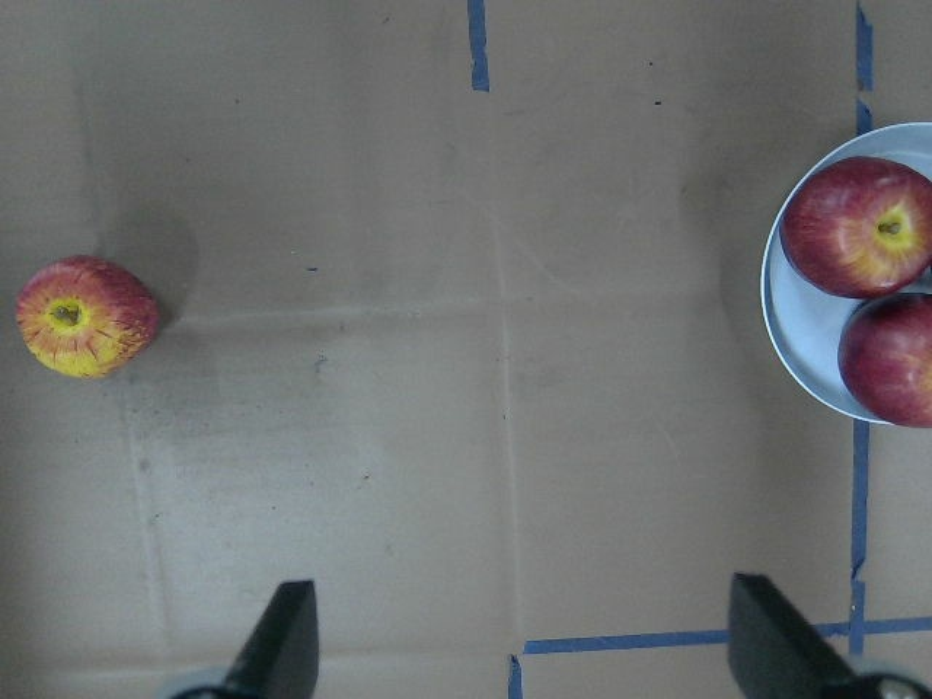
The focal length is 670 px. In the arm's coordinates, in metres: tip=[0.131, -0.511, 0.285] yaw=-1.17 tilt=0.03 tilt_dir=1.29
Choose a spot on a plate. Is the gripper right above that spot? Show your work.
Plate: at (804, 316)
Going straight down, the gripper lands at: (498, 405)
Gap right in the image ≈ 0.195 m
Gap up in the image ≈ 0.054 m
Image right, in the arm's axes = (cos(yaw), sin(yaw)) = (cos(-1.17), sin(-1.17)) = (0.390, -0.921)
Image up, in the arm's axes = (-sin(yaw), cos(yaw)) = (0.921, 0.390)
Move = gap right × image right + gap up × image up = 0.195 × (0.390, -0.921) + 0.054 × (0.921, 0.390) = (0.126, -0.159) m
Target = tip + move = (0.131, -0.511) + (0.126, -0.159) = (0.257, -0.670) m
Length of the move = √(0.126² + (-0.159)²) = 0.203 m
Lined up (within 0.02 m)? 0.203 ≥ 0.02, so no
